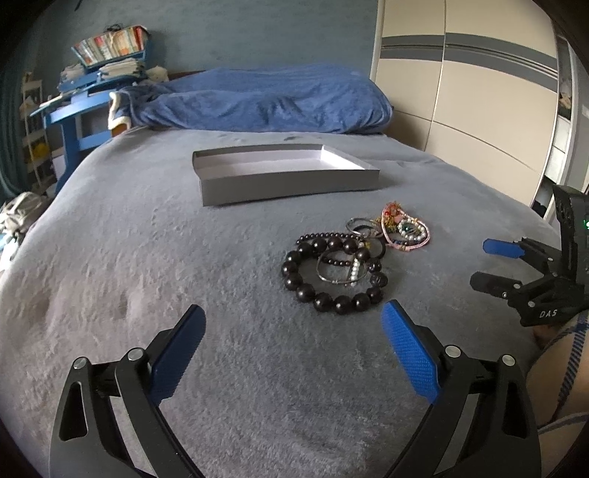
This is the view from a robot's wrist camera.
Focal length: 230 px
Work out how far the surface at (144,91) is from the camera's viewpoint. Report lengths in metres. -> 0.784 m
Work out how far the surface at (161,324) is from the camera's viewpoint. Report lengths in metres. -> 0.134 m
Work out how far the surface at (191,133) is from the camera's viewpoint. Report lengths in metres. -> 0.721 m
